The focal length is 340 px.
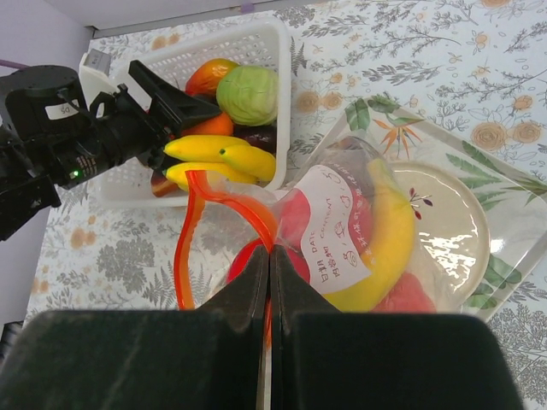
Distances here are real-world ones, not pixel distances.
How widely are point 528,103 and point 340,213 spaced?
14.79 inches

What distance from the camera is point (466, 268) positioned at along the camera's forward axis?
0.400 metres

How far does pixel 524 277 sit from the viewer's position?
0.381 m

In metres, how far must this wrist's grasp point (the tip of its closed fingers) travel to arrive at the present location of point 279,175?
0.284

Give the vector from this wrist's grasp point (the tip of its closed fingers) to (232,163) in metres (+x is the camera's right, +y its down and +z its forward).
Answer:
(-0.049, -0.074, 0.261)

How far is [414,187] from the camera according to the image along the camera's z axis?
442mm

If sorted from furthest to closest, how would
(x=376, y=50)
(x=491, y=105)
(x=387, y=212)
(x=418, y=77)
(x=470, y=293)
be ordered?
(x=376, y=50)
(x=418, y=77)
(x=491, y=105)
(x=470, y=293)
(x=387, y=212)

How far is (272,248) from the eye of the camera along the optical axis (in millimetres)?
137

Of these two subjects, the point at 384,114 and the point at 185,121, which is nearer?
the point at 185,121

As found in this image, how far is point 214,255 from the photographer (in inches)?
22.42

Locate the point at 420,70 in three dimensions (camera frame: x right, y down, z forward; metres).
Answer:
(0.211, -0.198, 0.477)

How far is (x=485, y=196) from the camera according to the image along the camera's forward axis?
415mm

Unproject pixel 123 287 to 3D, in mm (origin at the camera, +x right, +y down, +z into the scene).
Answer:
(-290, 152, 643)

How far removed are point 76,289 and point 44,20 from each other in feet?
2.016

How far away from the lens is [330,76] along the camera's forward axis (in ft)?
1.753

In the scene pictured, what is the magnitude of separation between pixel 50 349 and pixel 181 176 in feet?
1.252

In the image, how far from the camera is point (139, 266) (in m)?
0.634

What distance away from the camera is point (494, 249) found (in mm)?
400

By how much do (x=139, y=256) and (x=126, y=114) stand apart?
0.329m

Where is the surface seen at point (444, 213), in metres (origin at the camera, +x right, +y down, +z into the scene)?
(0.216, 0.006, 0.421)

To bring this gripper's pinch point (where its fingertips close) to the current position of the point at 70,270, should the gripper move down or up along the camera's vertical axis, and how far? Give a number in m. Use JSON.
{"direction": "down", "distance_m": 0.113}

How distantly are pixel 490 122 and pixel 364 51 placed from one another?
0.692 ft

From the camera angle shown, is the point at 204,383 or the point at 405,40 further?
the point at 405,40

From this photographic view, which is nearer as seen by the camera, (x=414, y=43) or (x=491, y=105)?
(x=491, y=105)

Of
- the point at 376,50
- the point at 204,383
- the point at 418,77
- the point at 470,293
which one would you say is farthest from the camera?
the point at 376,50

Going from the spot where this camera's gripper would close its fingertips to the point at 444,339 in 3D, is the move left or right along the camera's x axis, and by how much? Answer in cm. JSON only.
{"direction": "right", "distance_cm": 1.8}

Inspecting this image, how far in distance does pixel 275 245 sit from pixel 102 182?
51.7cm
